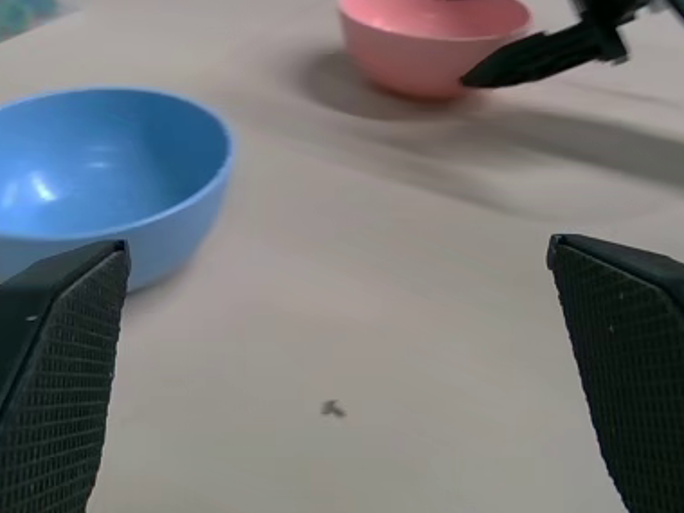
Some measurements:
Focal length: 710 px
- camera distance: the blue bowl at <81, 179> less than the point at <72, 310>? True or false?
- false
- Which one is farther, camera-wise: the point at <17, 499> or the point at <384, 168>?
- the point at <384, 168>
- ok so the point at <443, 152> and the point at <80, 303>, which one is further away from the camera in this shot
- the point at <443, 152>
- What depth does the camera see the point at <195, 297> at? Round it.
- about 12 inches
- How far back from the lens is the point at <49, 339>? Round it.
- about 3 inches
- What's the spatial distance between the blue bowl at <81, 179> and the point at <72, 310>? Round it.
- about 12 inches
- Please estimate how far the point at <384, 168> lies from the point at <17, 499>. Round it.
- about 14 inches
